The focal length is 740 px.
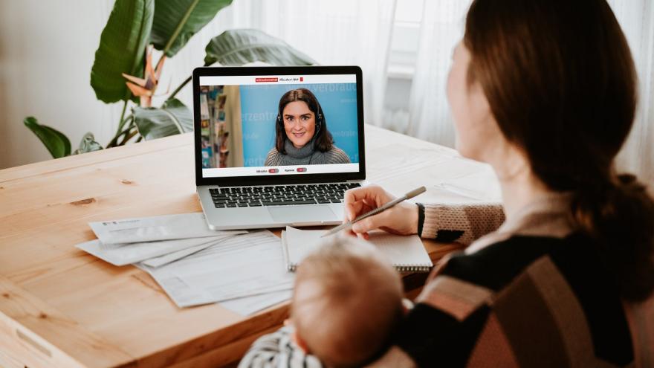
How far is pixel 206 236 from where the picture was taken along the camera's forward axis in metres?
1.28

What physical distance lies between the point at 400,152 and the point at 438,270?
97 centimetres

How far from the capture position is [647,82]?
2.39 metres

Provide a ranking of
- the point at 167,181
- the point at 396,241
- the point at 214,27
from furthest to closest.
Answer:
the point at 214,27 > the point at 167,181 > the point at 396,241

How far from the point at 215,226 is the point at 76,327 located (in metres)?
0.38

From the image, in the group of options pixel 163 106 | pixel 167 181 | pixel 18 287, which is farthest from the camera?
pixel 163 106

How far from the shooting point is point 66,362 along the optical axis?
0.91 m

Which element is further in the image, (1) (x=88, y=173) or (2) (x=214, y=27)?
(2) (x=214, y=27)

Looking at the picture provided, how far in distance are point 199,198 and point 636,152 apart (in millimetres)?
1631

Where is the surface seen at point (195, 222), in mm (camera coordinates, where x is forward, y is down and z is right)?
(1333, 70, -238)

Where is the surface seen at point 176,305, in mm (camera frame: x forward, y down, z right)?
(1042, 172, -212)

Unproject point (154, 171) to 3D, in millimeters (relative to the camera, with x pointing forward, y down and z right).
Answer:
(1602, -27, -373)

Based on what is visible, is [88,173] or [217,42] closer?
[88,173]

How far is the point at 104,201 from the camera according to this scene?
4.67 feet

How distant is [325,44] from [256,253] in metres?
1.95

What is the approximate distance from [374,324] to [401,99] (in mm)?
2346

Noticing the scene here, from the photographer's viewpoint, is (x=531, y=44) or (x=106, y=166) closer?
(x=531, y=44)

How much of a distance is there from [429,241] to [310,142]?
35cm

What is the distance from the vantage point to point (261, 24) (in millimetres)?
3205

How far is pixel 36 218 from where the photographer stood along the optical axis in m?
1.33

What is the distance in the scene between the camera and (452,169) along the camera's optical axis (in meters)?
1.70

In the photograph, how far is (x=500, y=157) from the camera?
0.94 meters

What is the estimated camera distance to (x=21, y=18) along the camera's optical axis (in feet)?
9.86
